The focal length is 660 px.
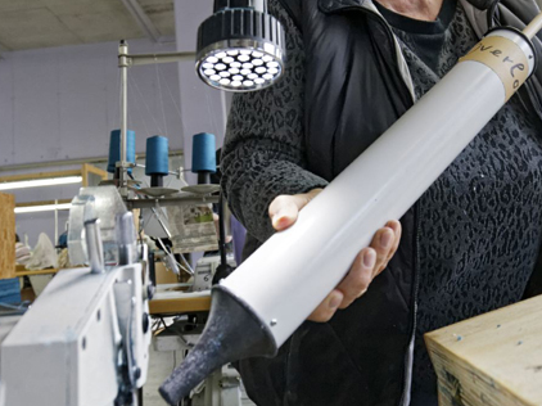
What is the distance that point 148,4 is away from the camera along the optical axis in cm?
787

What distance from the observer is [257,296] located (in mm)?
587

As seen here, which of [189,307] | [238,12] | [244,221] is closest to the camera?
[238,12]

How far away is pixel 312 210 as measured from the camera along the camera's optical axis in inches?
25.9

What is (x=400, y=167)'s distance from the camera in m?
0.70

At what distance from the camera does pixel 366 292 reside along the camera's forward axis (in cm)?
88

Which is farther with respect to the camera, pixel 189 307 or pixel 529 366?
pixel 189 307

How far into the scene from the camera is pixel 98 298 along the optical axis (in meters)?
0.51

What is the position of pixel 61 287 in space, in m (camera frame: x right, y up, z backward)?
(-0.17, -0.07, -0.53)

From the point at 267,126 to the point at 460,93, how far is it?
28 cm

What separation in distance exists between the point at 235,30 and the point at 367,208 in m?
0.24

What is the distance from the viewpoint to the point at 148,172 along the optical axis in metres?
2.64

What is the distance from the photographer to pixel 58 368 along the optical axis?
43 cm

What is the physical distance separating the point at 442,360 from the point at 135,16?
8.03 m

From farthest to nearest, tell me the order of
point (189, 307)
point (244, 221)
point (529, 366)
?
point (189, 307) > point (244, 221) > point (529, 366)

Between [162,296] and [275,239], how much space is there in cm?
193

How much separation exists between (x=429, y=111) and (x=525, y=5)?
397 millimetres

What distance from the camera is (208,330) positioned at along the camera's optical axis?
1.93 ft

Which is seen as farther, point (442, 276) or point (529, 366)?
point (442, 276)

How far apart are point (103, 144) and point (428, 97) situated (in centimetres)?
823

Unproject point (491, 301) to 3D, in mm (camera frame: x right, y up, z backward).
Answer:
(310, -136, -968)

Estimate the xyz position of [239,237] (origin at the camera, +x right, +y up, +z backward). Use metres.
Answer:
(-0.15, -0.15, -3.18)

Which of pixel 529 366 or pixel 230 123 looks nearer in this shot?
pixel 529 366
